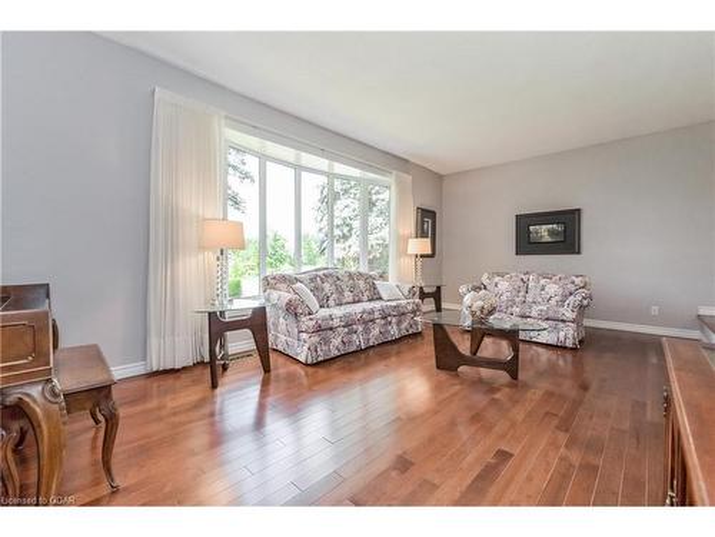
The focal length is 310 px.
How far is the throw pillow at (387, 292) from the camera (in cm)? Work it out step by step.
Edges: (375, 281), (404, 298)
Real span ~ 44.7 cm
Apparent span = sqrt((404 - 375)**2 + (298 - 281)**2) = 34 px
Distance = focal length * real span / apparent span = 310 * 44.7 / 34 = 407.6 cm
